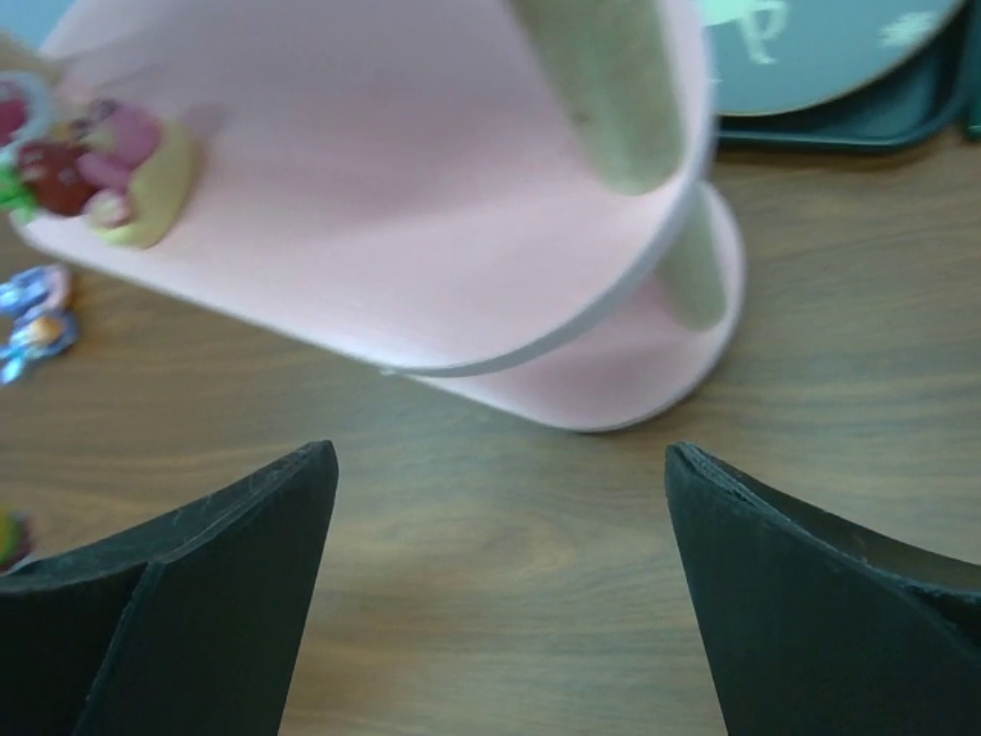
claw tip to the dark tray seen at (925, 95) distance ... 35 centimetres
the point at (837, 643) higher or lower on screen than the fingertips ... lower
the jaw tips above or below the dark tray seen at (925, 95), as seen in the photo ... below
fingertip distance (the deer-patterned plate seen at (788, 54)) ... 35 centimetres
